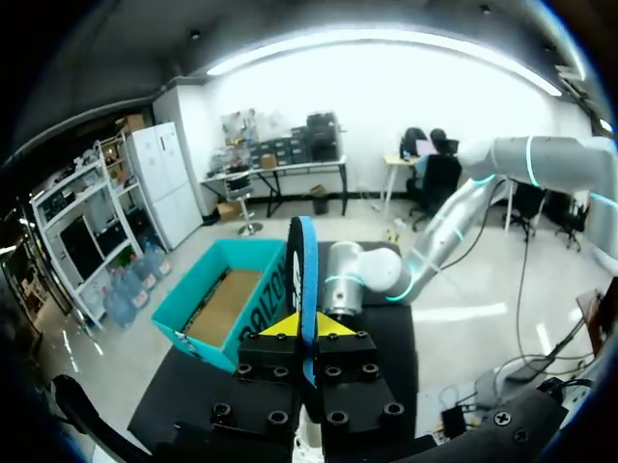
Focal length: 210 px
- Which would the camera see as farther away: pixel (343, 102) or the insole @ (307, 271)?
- Pixel (343, 102)
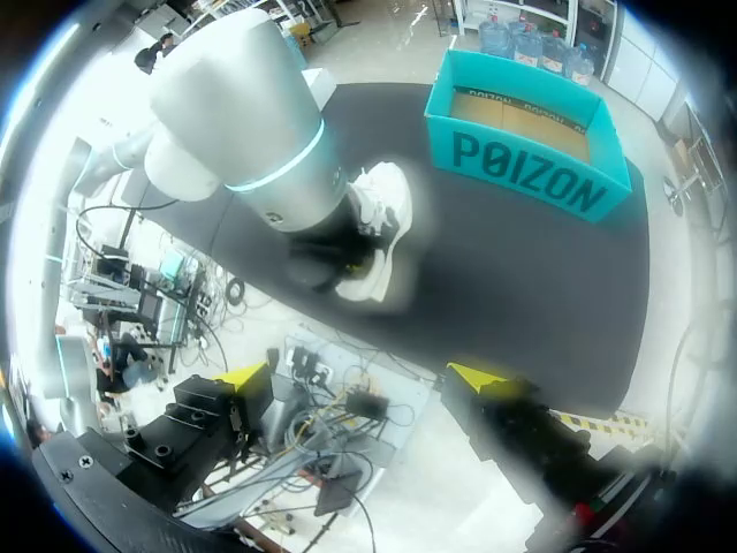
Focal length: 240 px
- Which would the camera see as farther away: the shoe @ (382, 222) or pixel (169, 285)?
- Pixel (169, 285)
